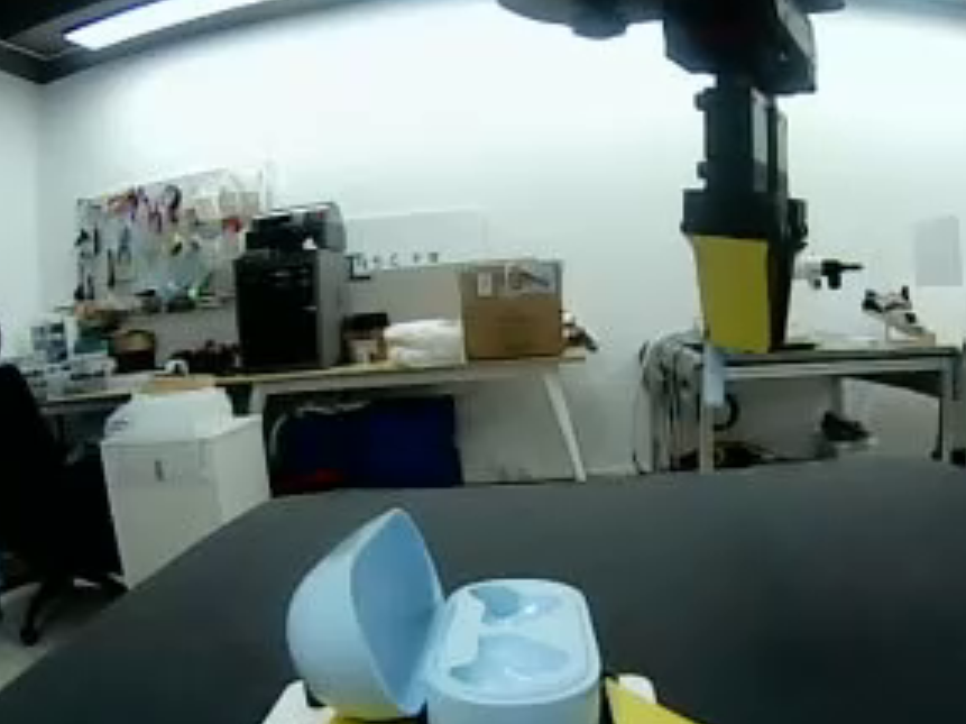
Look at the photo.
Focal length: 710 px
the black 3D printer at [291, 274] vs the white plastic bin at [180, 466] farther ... The black 3D printer
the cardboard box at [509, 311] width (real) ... 0.338 m
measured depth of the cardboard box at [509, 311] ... 2.437 m
